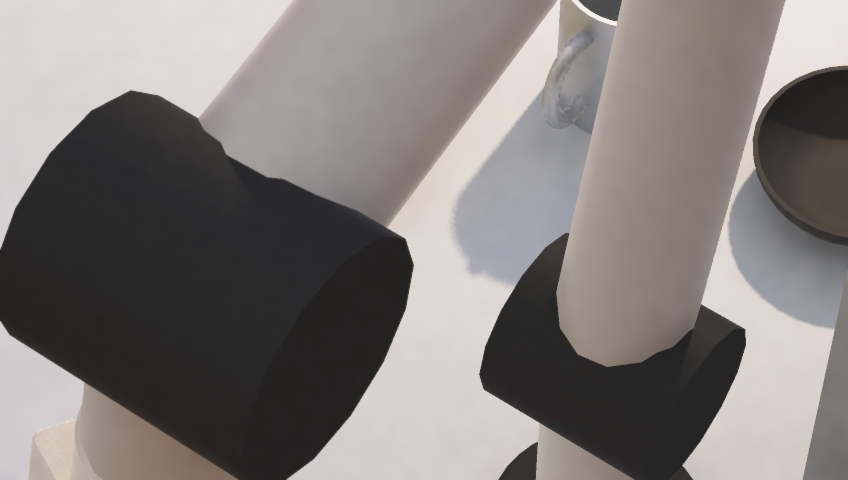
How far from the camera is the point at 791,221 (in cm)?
161.2

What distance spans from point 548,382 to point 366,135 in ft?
1.57

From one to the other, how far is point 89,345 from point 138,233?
3.9 cm

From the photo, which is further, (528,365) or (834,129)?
(834,129)

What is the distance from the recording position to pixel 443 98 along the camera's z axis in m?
0.89

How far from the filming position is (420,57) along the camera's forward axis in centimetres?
87.9

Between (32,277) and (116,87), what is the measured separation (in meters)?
0.86

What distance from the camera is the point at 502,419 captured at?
61.66 inches

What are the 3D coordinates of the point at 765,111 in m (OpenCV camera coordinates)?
(0.199, -0.075, 1.642)

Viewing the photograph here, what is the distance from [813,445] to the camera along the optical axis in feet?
4.89

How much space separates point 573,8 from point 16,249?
2.598 ft

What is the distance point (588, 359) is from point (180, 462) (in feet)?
1.52

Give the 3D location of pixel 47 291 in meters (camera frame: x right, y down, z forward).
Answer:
(-0.113, 0.015, 0.848)

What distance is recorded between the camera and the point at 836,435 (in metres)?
1.47

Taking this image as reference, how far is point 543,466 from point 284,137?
0.59m

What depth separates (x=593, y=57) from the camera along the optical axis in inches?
63.78

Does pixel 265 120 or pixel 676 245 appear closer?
pixel 265 120

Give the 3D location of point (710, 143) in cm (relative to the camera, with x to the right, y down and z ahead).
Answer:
(12.4, -4.2, 121.8)

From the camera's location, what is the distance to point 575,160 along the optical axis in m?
1.67

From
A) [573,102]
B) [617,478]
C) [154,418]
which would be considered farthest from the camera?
[573,102]

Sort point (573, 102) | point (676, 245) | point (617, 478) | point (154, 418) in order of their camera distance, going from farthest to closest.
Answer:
point (573, 102)
point (617, 478)
point (676, 245)
point (154, 418)

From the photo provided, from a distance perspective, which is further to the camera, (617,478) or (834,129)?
(834,129)

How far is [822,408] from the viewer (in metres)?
1.46
